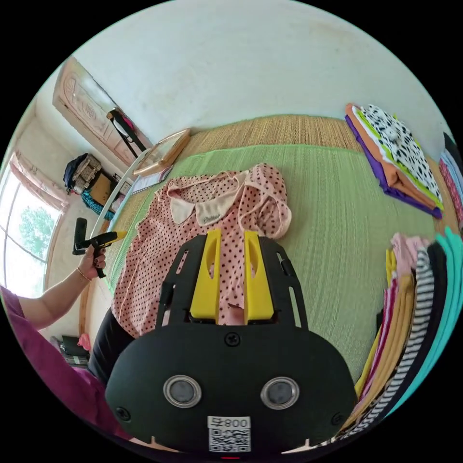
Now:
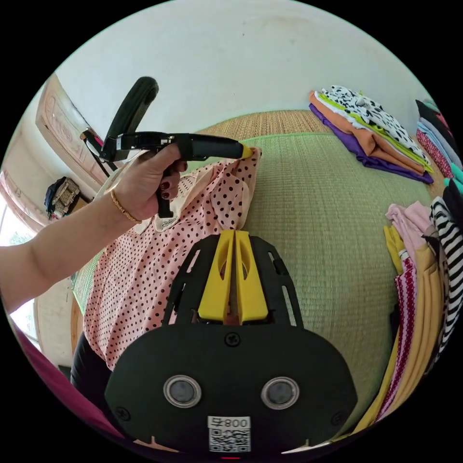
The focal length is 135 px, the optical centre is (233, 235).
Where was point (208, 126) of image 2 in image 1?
[246, 119]
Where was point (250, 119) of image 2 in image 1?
[288, 121]
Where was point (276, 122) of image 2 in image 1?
[314, 130]
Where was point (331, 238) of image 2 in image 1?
[346, 250]
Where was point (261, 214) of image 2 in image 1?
[298, 222]
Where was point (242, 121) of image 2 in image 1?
[281, 122]
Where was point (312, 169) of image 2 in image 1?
[342, 189]
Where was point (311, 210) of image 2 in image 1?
[336, 225]
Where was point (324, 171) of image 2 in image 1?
[351, 193]
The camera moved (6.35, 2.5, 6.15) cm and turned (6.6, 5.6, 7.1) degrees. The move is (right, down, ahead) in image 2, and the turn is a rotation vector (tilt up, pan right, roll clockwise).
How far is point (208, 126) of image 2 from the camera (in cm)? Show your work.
In image 1: (246, 119)
Lens distortion: too large to triangulate
Depth by eye: about 56.3 cm
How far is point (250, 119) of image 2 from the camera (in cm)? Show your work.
In image 1: (288, 121)
Lens distortion: too large to triangulate
Depth by eye: about 44.3 cm
